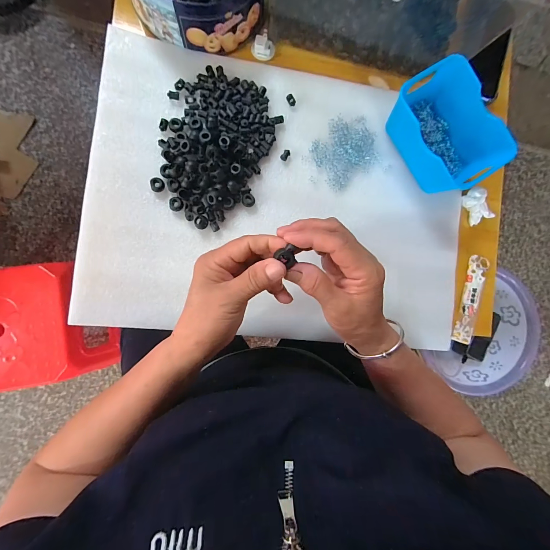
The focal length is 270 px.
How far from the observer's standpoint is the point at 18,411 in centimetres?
76.6

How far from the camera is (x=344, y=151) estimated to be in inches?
14.97

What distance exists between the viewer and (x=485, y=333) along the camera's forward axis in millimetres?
436

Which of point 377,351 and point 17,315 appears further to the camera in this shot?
point 17,315

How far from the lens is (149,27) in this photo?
35.3 cm

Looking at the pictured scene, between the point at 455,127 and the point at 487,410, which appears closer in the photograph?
the point at 455,127

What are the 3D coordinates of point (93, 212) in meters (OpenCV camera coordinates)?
(-0.219, -0.076, 0.327)

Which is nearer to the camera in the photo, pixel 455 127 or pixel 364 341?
pixel 364 341

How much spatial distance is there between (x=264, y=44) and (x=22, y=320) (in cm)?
66.2

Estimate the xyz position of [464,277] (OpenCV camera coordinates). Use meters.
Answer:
(0.287, 0.003, 0.416)

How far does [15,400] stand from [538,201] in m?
1.889

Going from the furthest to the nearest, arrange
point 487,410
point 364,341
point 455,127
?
point 487,410
point 455,127
point 364,341

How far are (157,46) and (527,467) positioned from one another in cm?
152.4

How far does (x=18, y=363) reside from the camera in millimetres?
532

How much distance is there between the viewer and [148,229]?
347 mm

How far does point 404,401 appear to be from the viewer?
0.898 feet

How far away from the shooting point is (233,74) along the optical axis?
1.209 feet

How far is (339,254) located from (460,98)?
328 mm

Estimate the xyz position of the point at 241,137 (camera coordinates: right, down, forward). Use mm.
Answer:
(-45, -185, 365)

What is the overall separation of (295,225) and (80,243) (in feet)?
0.871

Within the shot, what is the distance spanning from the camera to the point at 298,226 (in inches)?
8.89

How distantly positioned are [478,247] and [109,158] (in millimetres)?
538

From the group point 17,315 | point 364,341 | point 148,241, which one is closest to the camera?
point 364,341
